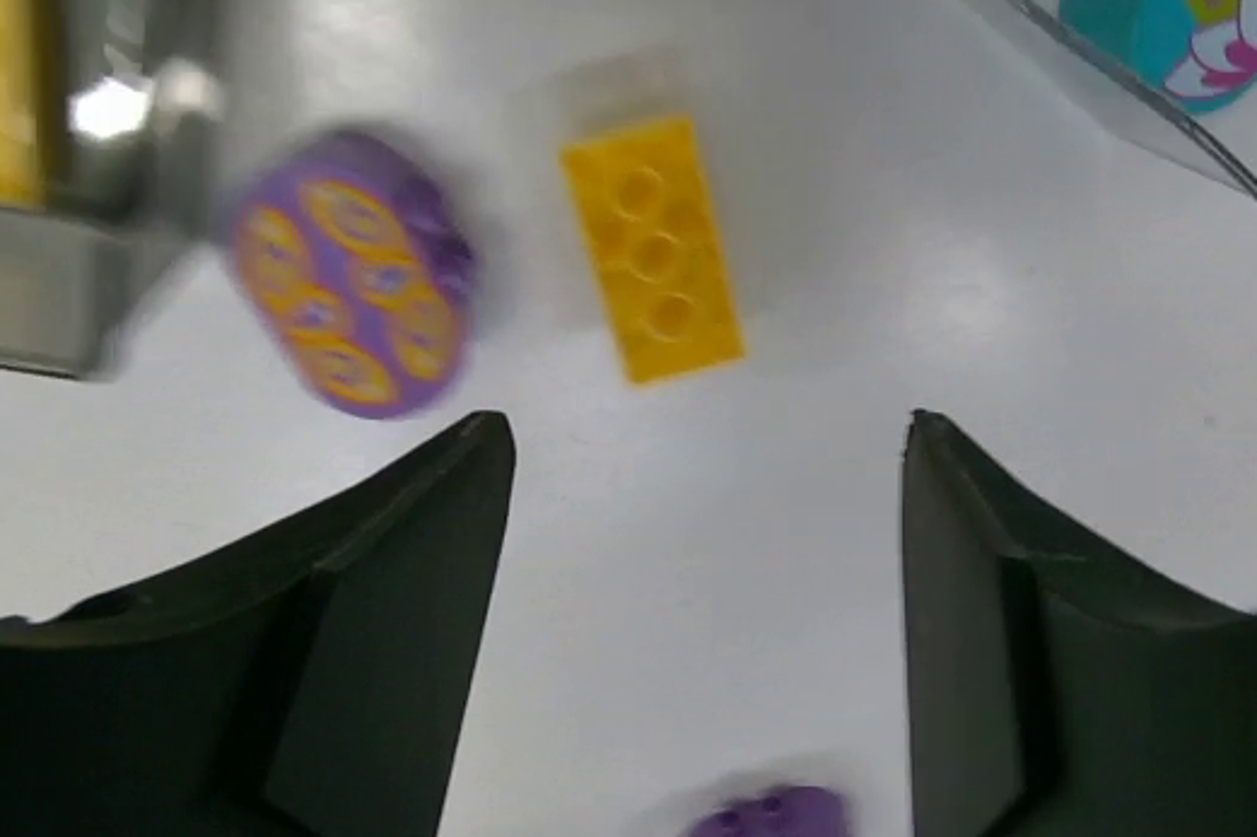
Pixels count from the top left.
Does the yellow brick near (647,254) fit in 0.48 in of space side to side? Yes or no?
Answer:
no
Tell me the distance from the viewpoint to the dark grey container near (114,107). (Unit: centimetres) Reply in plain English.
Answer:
From where the picture was taken, the dark grey container near (114,107) is about 21.3 cm away.
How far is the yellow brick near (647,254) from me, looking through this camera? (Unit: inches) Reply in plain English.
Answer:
In this image, the depth of the yellow brick near (647,254) is roughly 8.9 in.
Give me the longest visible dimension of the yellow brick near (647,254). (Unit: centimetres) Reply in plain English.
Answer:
The real-world length of the yellow brick near (647,254) comes to approximately 6.2 cm.
